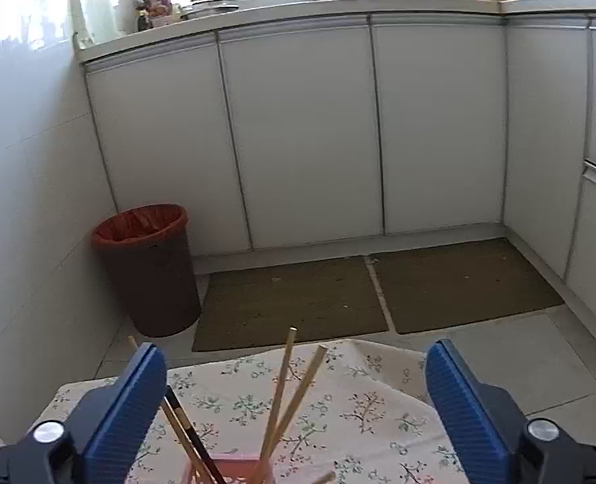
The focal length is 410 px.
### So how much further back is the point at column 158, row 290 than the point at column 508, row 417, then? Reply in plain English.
That's about 91.6 cm.

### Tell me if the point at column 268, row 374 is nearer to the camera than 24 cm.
no

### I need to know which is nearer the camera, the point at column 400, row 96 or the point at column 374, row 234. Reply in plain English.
Pretty sure it's the point at column 400, row 96.

